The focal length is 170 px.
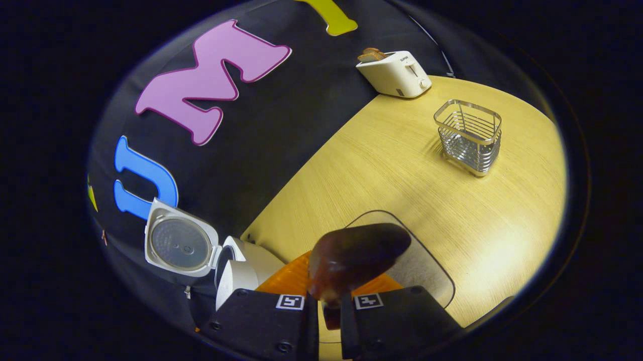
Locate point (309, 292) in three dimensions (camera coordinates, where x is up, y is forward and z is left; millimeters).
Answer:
(-68, 71, 7)

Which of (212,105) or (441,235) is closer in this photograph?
(441,235)

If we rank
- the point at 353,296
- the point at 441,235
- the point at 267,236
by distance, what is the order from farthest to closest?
the point at 267,236
the point at 441,235
the point at 353,296

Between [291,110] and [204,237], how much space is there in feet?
1.536

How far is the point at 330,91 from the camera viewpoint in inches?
16.13

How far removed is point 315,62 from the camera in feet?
1.063

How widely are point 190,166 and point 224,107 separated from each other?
0.668ft

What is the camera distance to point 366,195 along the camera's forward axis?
35.1cm

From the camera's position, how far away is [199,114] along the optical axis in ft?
0.867

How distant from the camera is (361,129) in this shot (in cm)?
47.5

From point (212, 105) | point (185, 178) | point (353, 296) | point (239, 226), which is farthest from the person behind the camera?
point (239, 226)

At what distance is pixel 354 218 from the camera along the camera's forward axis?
0.343 m

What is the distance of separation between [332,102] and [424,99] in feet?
0.950

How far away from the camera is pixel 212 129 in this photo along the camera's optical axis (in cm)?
31.3

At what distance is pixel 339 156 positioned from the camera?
48.0 cm

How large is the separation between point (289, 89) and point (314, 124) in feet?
0.495

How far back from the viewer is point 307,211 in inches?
17.83

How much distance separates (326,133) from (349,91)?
0.183 metres

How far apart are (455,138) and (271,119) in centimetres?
42.5

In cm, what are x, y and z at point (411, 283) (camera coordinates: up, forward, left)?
(-17.5, 17.9, -13.8)

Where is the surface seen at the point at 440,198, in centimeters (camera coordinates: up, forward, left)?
(-2.7, 23.2, -21.0)

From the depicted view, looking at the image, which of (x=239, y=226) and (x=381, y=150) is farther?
(x=239, y=226)

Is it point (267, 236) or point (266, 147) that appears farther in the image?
point (267, 236)
